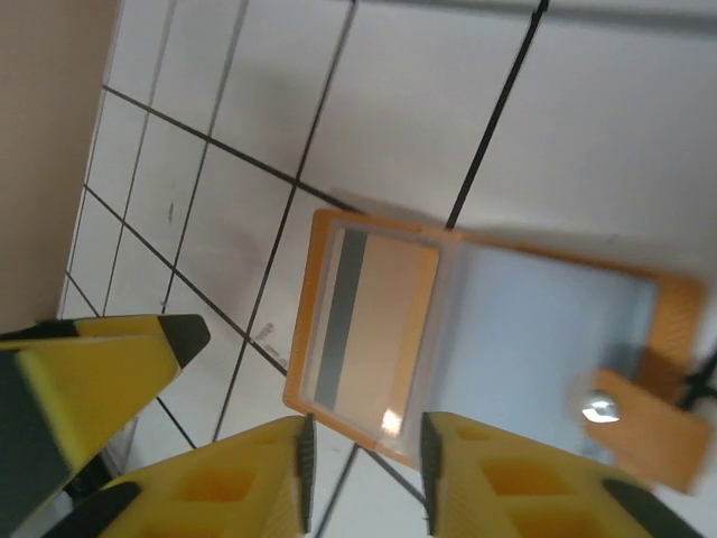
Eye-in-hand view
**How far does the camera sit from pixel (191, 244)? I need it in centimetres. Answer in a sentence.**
Relative to the camera, pixel (191, 244) sits at a depth of 31.7 centimetres.

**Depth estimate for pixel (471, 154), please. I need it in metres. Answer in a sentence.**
The camera sees pixel (471, 154) at a depth of 0.182 metres.

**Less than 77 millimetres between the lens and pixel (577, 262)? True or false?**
false

